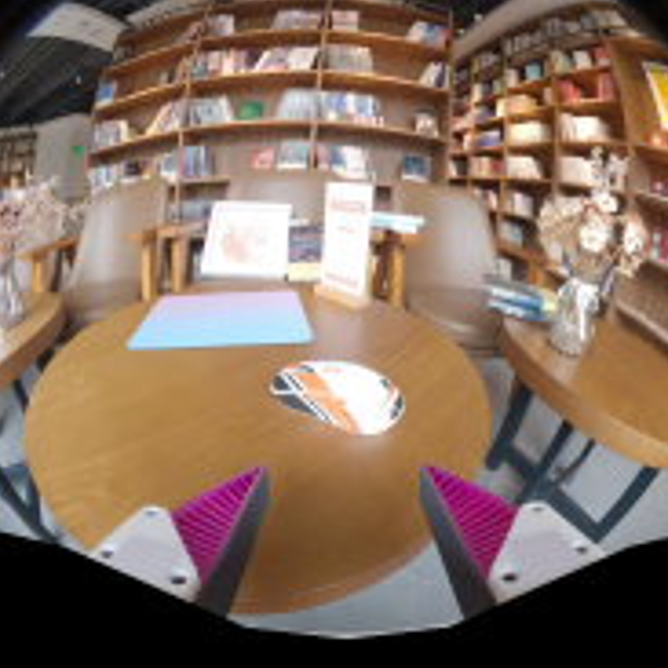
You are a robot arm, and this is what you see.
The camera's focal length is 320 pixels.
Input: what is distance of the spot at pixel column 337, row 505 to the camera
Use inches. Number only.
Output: 8
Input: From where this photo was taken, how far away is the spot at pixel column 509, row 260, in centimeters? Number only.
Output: 276
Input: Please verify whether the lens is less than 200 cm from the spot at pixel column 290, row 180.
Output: Yes.
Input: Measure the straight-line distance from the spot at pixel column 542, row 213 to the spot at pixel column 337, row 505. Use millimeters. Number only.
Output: 496
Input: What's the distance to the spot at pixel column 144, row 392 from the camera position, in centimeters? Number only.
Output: 29
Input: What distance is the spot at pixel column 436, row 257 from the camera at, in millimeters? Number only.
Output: 1142
